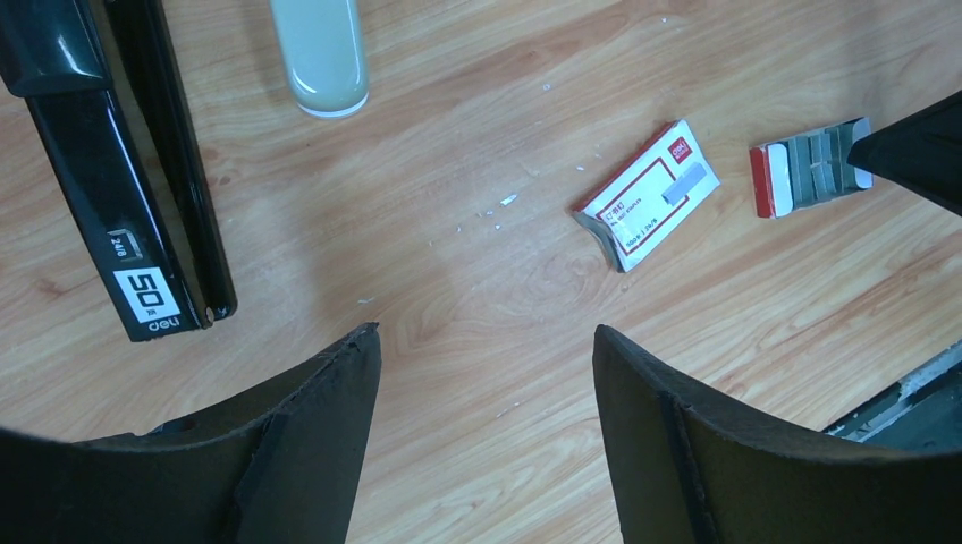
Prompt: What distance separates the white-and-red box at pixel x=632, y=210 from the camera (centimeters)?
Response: 23.1

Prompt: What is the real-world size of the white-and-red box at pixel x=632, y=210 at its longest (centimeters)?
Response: 6.6

